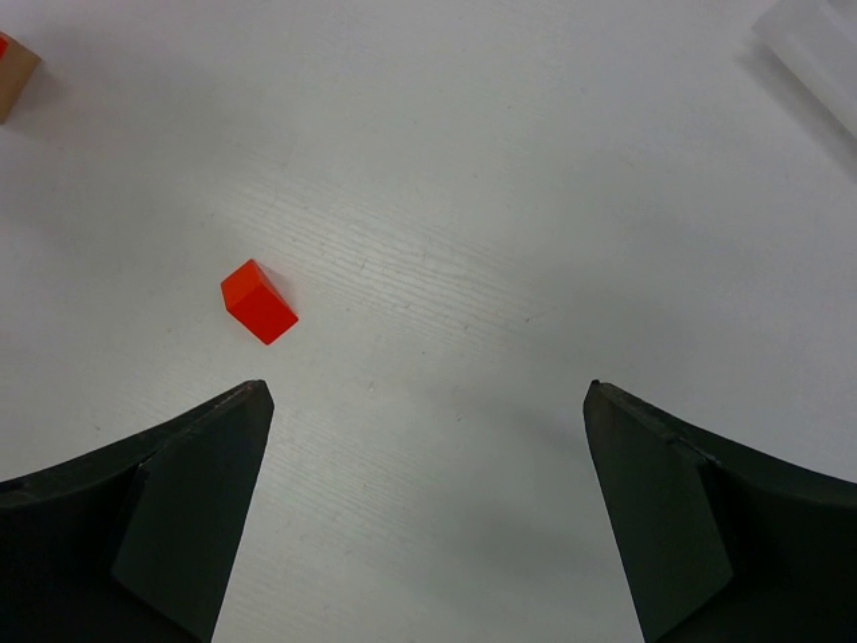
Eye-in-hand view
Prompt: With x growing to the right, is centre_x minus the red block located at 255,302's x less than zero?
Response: No.

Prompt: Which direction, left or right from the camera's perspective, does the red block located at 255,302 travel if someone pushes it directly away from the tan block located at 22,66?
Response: Right.

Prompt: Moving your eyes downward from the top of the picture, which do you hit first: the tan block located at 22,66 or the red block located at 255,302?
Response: The tan block.

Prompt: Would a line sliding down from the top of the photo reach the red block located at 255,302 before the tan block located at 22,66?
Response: No.

